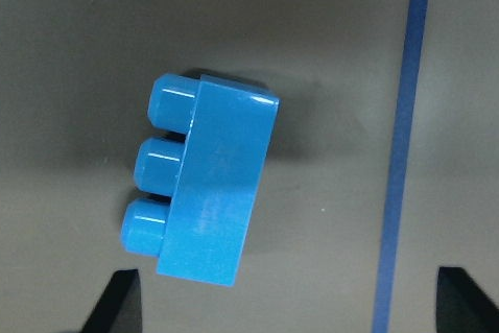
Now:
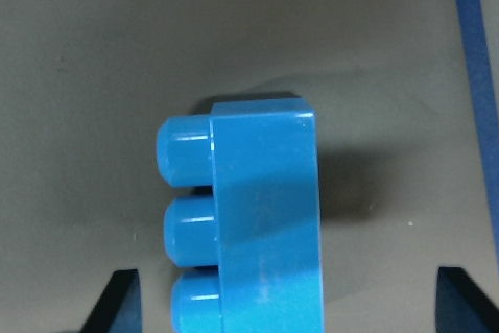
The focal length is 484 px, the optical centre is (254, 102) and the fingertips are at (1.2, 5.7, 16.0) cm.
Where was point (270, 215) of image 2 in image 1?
[223, 169]
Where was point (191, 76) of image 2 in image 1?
[190, 48]
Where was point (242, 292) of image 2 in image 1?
[185, 222]
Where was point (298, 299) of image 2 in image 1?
[226, 236]
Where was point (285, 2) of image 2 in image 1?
[279, 14]
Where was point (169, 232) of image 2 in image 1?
[141, 160]
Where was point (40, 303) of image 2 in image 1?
[10, 191]
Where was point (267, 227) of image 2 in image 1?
[219, 177]
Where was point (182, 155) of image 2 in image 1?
[170, 104]
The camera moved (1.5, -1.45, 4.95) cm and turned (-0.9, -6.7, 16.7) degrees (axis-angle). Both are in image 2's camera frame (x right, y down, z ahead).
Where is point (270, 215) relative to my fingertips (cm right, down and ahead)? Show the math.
In image 1: (223, 169)
Lens distortion: small
With the camera's turn undone = (223, 169) rotated by (0.9, 6.7, -16.7) degrees = (298, 159)
Shift in y = 159 - 215 = -56 px
Pixels from centre = 159 - 102 = 57 px
Depth = (focal length · move down - pixels from centre · move ahead) / shift = (484 · (-1.45) - 57 · 4.95) / (-56) = (-701.8 - 282.15) / (-56) = -983.95 / (-56) = 17.6 cm
Right of the camera = (x - centre x) · depth / focal length = (270 - 254) · 17.6 / 484 = 0.6 cm
Down from the camera = (y - centre y) · depth / focal length = (215 - 102) · 17.6 / 484 = 4.1 cm
Offset = (right, down, depth) - fingertips = (0.6, 4.1, 17.6) - (1.2, 5.7, 16.0) = (-0.6, -1.6, 1.6) cm
Between the fingers? no
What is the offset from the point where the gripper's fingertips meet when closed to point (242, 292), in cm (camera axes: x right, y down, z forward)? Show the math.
In image 1: (185, 222)
Lens distortion: small
With the camera's turn undone = (185, 222) rotated by (0.9, 6.7, -16.7) degrees = (277, 220)
Shift in y = 220 - 292 = -72 px
Pixels from centre = 220 - 102 = 118 px
Depth = (focal length · move down - pixels from centre · move ahead) / shift = (484 · (-1.45) - 118 · 4.95) / (-72) = (-701.8 - 584.1) / (-72) = -1285.9 / (-72) = 17.9 cm
Right of the camera = (x - centre x) · depth / focal length = (242 - 254) · 17.9 / 484 = -0.4 cm
Down from the camera = (y - centre y) · depth / focal length = (292 - 102) · 17.9 / 484 = 7.0 cm
Offset = (right, down, depth) - fingertips = (-0.4, 7.0, 17.9) - (1.2, 5.7, 16.0) = (-1.6, 1.3, 1.9) cm
Between the fingers? no
